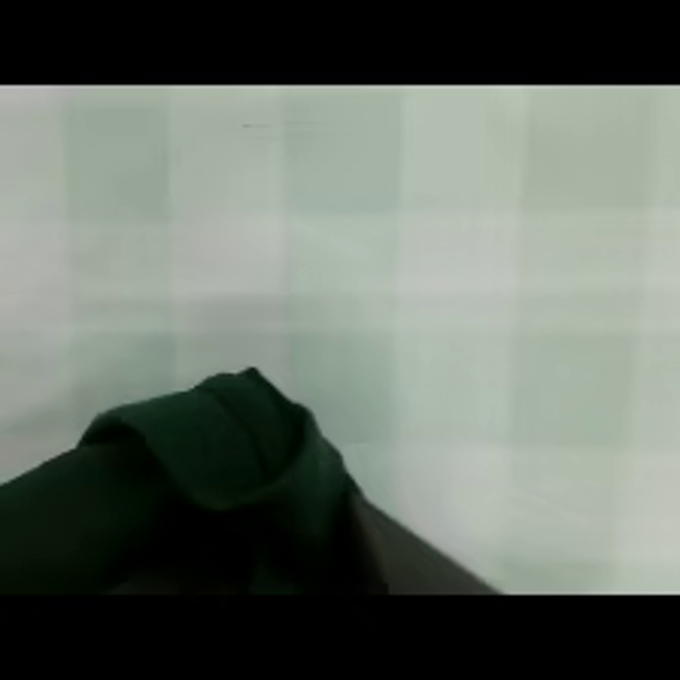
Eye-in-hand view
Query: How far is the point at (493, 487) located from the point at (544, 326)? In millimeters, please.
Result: Roughly 60 mm.
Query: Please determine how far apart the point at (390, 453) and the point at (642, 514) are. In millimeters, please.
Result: About 90 mm, straight-line.
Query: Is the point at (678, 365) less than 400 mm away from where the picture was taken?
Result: yep
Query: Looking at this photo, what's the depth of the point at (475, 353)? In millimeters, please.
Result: The depth is 245 mm.
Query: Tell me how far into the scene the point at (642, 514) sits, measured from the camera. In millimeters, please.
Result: Close to 246 mm.
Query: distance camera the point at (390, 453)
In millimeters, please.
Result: Maybe 256 mm.
